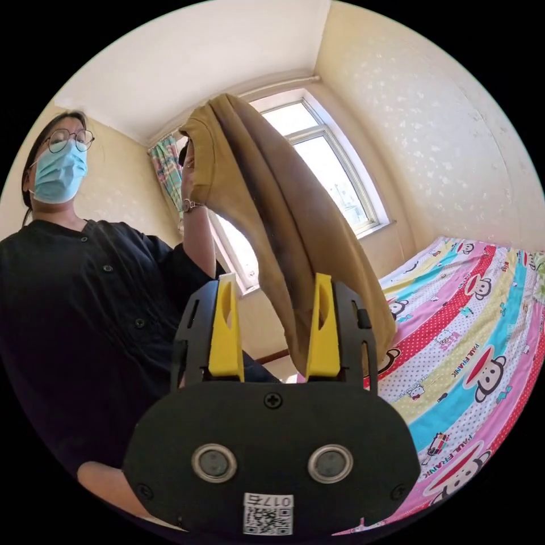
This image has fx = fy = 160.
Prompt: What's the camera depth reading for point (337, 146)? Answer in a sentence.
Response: The range from the camera to point (337, 146) is 4.4 ft.

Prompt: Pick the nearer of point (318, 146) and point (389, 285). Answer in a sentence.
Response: Between point (318, 146) and point (389, 285), the one that comes first in depth is point (389, 285).

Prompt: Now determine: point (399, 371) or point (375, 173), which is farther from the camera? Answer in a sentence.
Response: Measured from the camera, the farther of point (399, 371) and point (375, 173) is point (375, 173).

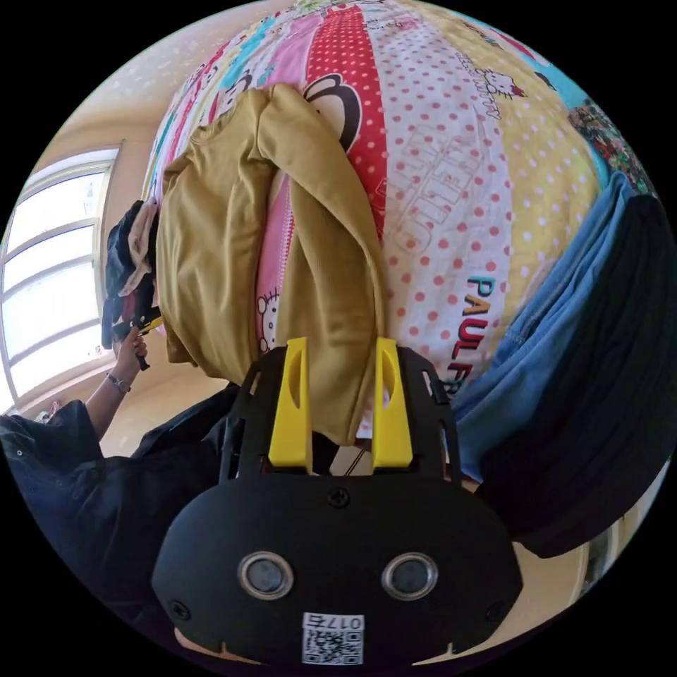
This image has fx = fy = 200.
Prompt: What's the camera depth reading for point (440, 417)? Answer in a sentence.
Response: The range from the camera to point (440, 417) is 0.2 ft.

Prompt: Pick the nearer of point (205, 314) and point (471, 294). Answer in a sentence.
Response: Between point (205, 314) and point (471, 294), the one that comes first in depth is point (471, 294).

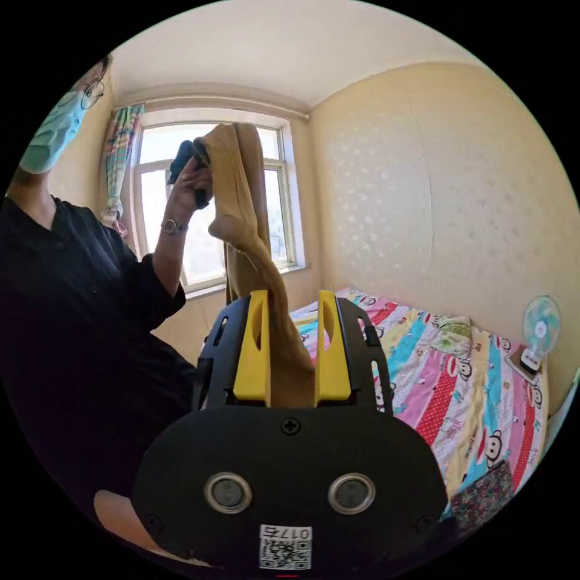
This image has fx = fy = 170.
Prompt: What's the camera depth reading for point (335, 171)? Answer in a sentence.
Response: The range from the camera to point (335, 171) is 5.0 ft.

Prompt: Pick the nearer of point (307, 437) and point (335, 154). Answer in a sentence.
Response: Between point (307, 437) and point (335, 154), the one that comes first in depth is point (307, 437).

